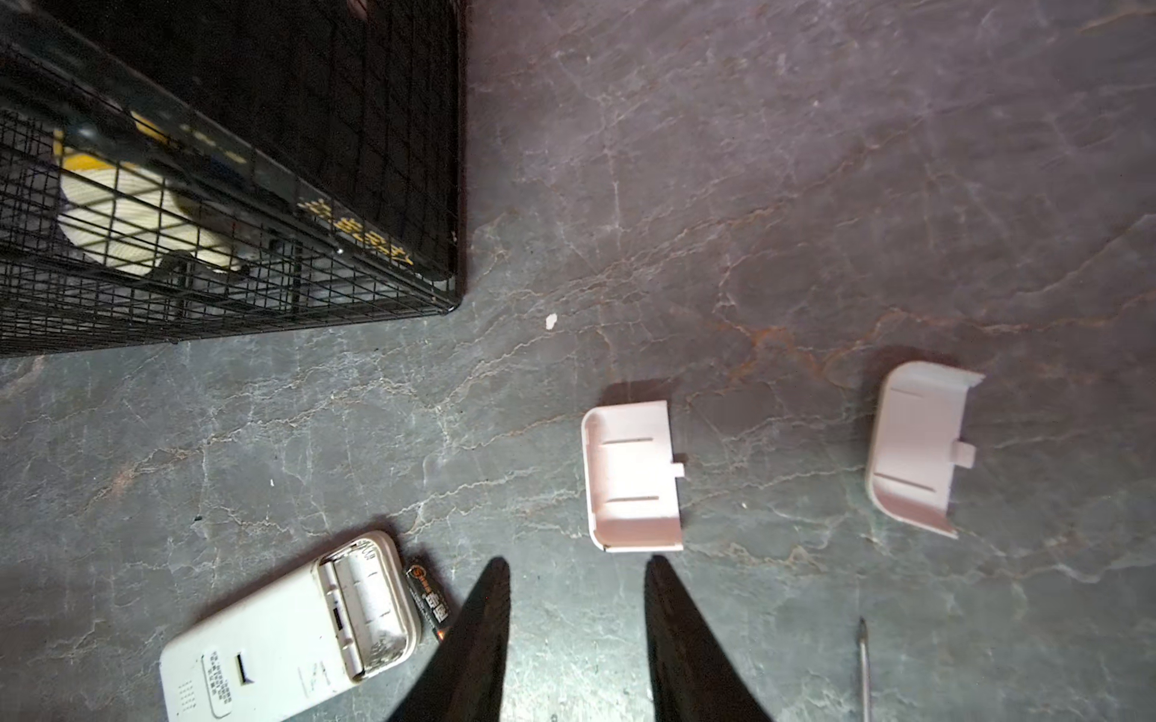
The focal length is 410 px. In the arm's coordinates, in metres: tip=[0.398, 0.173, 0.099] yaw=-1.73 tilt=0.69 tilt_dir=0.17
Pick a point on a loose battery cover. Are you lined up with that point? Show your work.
Loose battery cover: pixel (631, 479)
Going straight down, the gripper lands at: (616, 512)
Offset right in the image: about 0.007 m
Offset up in the image: about 0.012 m
Image right, in the arm's axes = (cos(yaw), sin(yaw)) = (cos(-1.73), sin(-1.73)) = (-0.159, -0.987)
Image up, in the arm's axes = (-sin(yaw), cos(yaw)) = (0.987, -0.159)
Move = offset right * image right + offset up * image up = 0.007 * (-0.159, -0.987) + 0.012 * (0.987, -0.159) = (0.011, -0.009) m
Goal = tip + move = (0.398, 0.173) + (0.011, -0.009) = (0.409, 0.164) m
Distance to move = sqrt(0.011^2 + (-0.009)^2) = 0.014 m
Lined up (within 0.02 m)? 0.014 < 0.02, so yes
